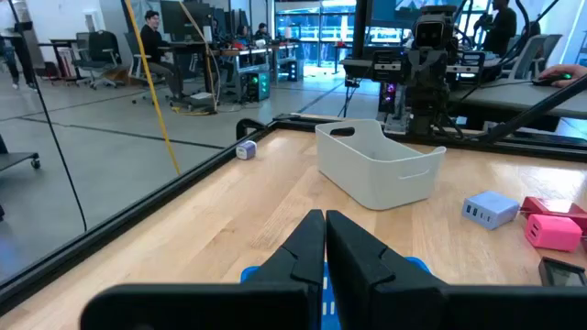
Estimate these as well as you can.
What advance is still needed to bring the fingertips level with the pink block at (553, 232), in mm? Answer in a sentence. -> Measured along the approach axis, the fingertips are short of the pink block at (553, 232) by 203 mm.
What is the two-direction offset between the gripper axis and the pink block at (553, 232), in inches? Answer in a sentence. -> To center the pink block at (553, 232) on the tool axis, the gripper moves 11.5 in right and 5.3 in down.
